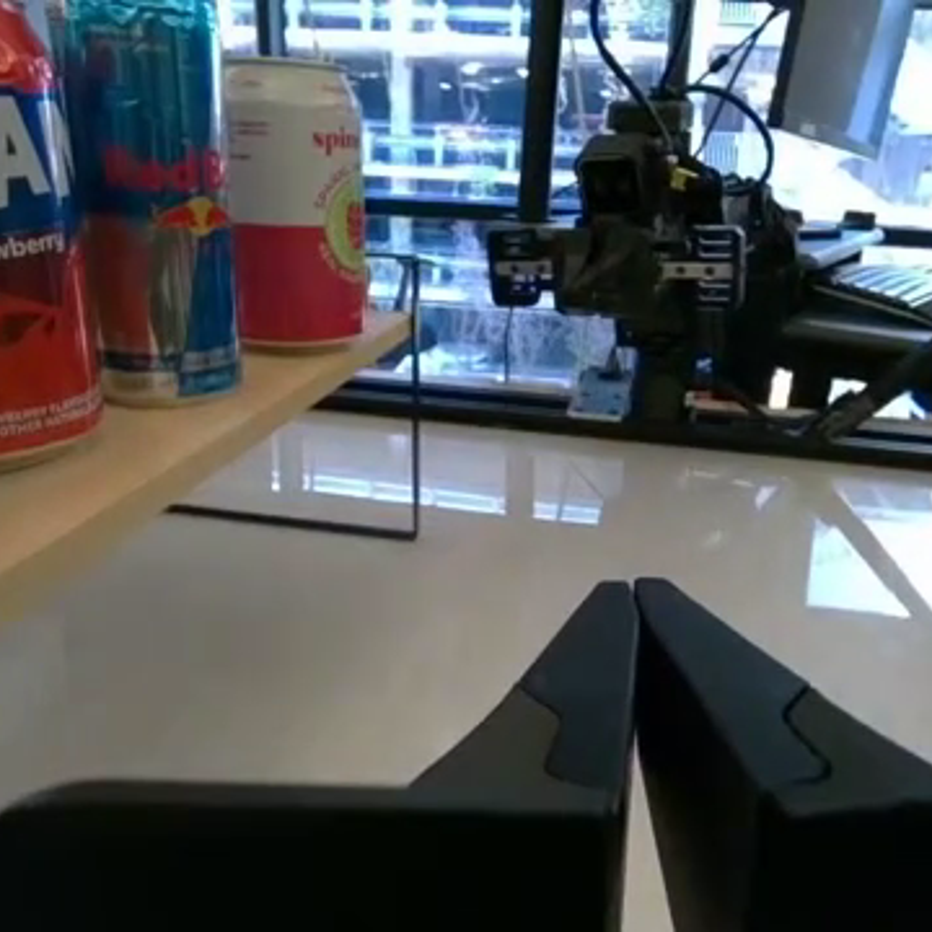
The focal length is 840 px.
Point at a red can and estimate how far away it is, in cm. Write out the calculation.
Pixel: (293, 112)
Opposite edges: (291, 61), (301, 345)
Size in the image = √((301 - 291)² + (345 - 61)²) = 284 px
True size ≈ 11.9 cm
Depth = focal length · true size / size in the image = 840 · 11.9 / 284 = 35.2 cm
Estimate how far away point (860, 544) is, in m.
0.575
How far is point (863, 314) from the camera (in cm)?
104.1
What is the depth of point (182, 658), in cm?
40.6
